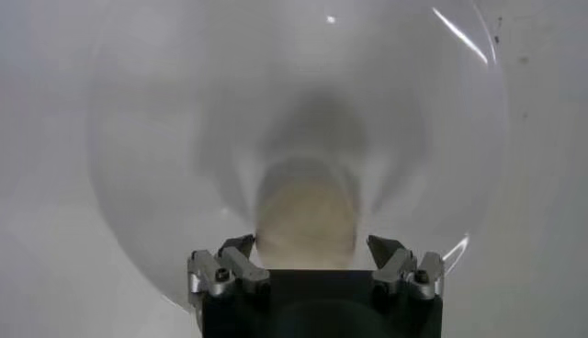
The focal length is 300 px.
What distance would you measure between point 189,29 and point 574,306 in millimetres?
421

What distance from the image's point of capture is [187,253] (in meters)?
0.238

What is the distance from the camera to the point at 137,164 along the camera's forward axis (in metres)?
0.227

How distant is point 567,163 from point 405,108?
163 millimetres

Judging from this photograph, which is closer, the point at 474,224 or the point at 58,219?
the point at 58,219

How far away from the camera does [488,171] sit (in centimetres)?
25.6

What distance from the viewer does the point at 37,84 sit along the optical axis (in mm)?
225

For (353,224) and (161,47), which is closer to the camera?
(161,47)

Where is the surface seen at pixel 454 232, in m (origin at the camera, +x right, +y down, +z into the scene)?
(0.137, 0.055, 0.261)

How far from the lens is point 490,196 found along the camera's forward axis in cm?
26.1

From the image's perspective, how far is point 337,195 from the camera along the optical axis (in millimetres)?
249

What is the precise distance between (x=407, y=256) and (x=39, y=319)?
28.6 centimetres

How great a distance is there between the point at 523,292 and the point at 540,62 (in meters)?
0.208

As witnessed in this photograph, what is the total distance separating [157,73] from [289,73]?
0.099 m

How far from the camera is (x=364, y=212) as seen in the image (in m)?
0.254

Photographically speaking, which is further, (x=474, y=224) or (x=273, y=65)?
(x=474, y=224)

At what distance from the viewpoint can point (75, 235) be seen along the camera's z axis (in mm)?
236

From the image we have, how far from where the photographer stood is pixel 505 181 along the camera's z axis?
10.45 inches

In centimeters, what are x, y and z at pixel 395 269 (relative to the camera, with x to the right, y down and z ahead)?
(5.2, 5.3, 15.9)

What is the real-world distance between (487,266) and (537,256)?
50mm

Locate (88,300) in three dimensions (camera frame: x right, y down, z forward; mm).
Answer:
(-169, 106, 241)
